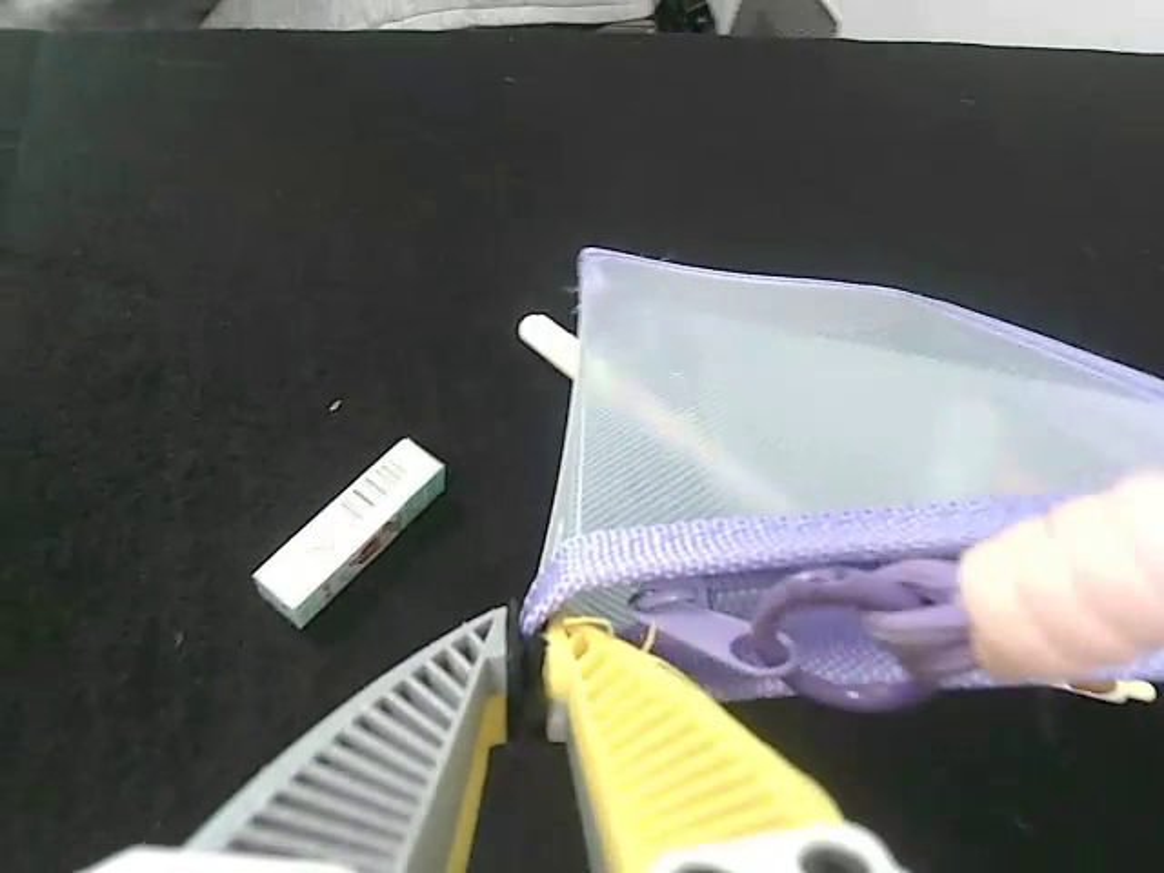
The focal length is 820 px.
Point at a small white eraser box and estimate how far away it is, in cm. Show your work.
Pixel: (350, 531)
Endpoints: (272, 605), (430, 454)
Size in the image = √((430 − 272)² + (605 − 454)²) = 219 px
True size ≈ 5.9 cm
Distance from the camera = focal length × true size ÷ size in the image = 820 × 5.9 ÷ 219 = 22.1 cm
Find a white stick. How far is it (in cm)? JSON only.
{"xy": [548, 339], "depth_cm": 28.4}
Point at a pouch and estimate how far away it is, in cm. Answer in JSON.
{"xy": [819, 439], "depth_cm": 25.3}
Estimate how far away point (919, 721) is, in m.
0.244
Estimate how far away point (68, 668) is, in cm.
21.3
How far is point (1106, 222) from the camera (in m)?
0.367
